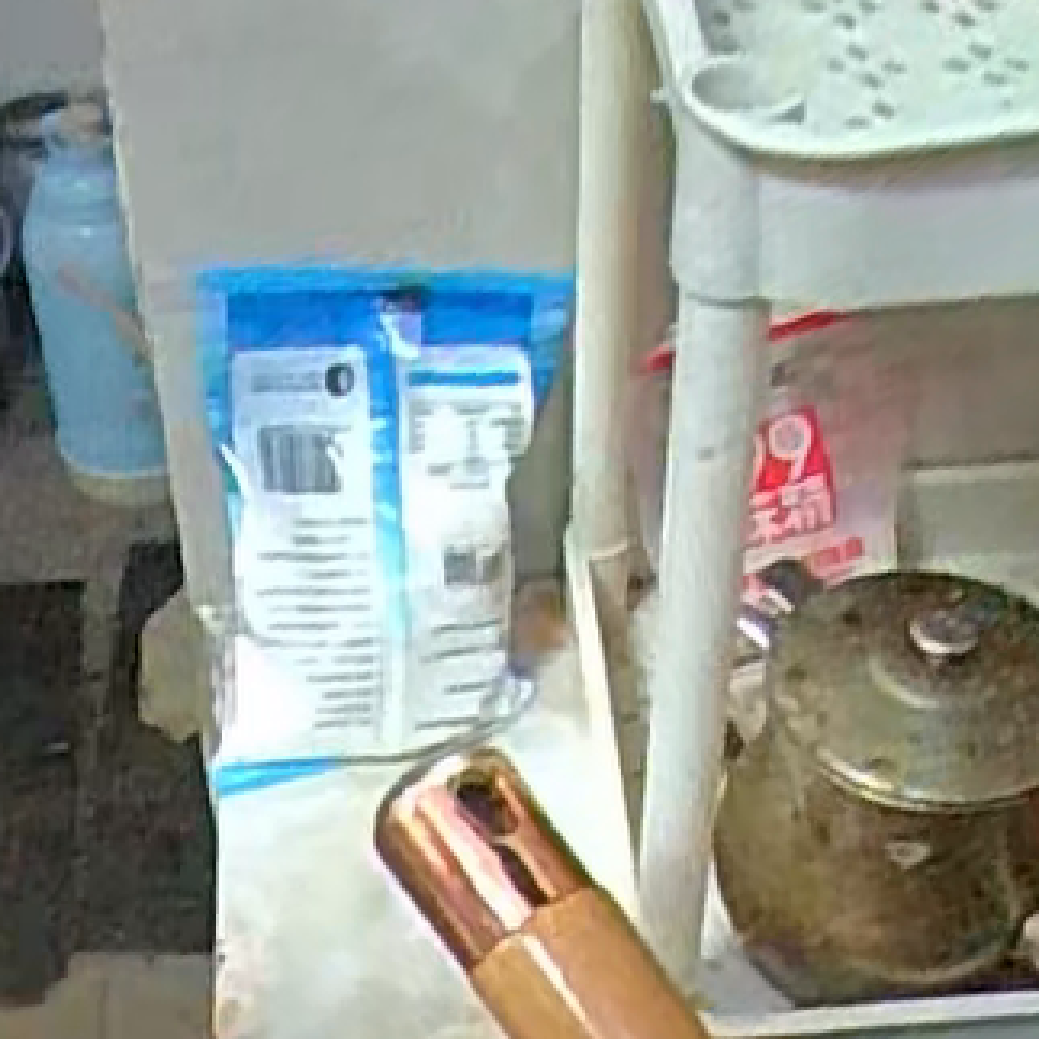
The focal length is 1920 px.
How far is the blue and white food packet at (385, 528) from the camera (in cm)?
62.2
